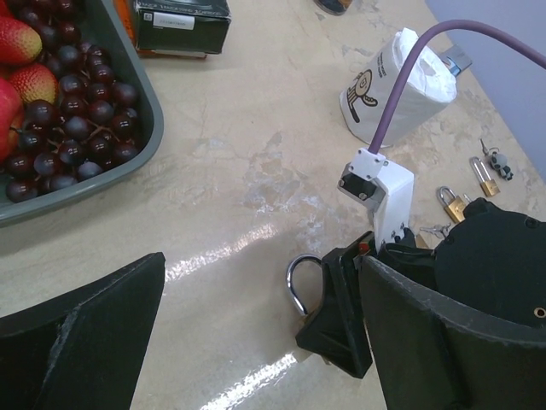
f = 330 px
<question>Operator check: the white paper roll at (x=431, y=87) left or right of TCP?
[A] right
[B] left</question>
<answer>[A]</answer>
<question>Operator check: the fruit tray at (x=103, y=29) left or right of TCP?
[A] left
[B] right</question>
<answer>[A]</answer>
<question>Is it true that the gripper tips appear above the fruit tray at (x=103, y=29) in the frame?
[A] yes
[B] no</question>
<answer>[B]</answer>
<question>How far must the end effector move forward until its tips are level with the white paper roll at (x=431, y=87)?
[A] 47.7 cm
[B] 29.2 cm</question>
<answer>[B]</answer>
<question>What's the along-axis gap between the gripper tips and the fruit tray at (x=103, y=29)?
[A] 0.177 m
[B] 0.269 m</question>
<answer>[B]</answer>
